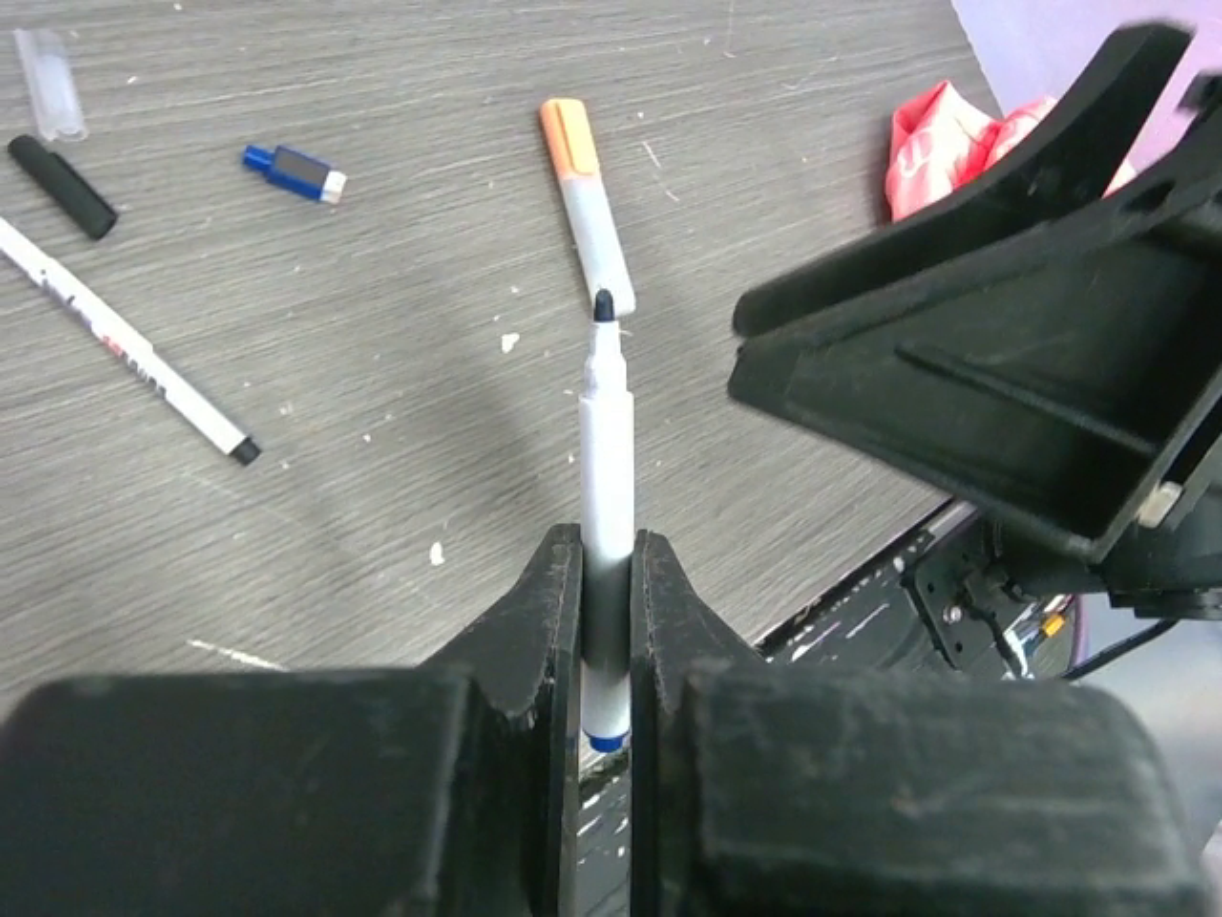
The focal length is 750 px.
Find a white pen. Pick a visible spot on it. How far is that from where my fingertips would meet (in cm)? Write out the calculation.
Where the fingertips would meet: pixel (599, 546), depth ~ 14.9 cm
White pen: pixel (608, 476), depth ~ 12.3 cm
Forward = object depth - fingertip depth = 12.3 - 14.9 = -2.6 cm
Right of the fingertips ~ 0.2 cm
Down from the fingertips ~ -1.4 cm
Total distance = sqrt(forward**2 + right**2 + down**2) = sqrt((-2.6)**2 + 0.2**2 + (-1.4)**2) = 3.0 cm
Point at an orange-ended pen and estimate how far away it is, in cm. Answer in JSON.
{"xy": [566, 125], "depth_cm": 37.9}
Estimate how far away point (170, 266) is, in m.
0.293
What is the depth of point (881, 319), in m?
0.147
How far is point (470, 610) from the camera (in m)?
0.322
